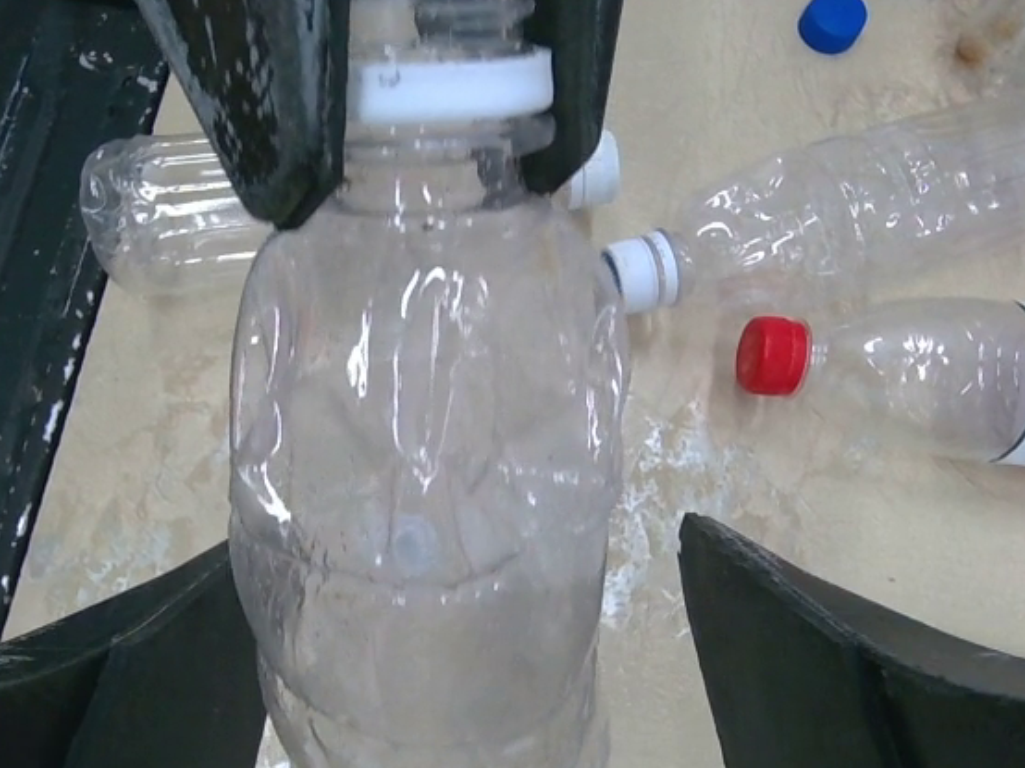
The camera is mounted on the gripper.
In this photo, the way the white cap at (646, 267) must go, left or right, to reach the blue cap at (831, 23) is right.
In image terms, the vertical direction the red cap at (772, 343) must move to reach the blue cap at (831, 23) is up.
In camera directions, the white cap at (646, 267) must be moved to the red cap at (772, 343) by 48 mm to the right, 31 mm down and 5 mm back.
